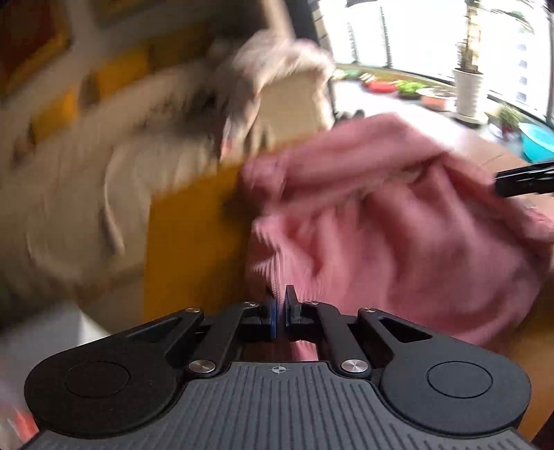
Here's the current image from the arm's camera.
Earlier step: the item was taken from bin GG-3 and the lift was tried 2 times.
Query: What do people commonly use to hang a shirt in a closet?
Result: A clothes hanger
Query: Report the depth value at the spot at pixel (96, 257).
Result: 85.9 centimetres
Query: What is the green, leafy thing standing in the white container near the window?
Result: It is a potted plant.
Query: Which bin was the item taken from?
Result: Bin GG-3
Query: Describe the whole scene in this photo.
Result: A black gripper reaches over a wooden surface with a rumpled pink piece of cloth, perhaps a garment, spread on it. A pale sofa with yellow cushions is blurred on the left, and there are plants and colorful bowls by a bright window at the back. Part of another black device shows at the right edge.
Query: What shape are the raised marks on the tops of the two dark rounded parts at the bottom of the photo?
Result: Round or oval
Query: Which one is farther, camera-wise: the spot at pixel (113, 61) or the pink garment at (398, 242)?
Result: the spot at pixel (113, 61)
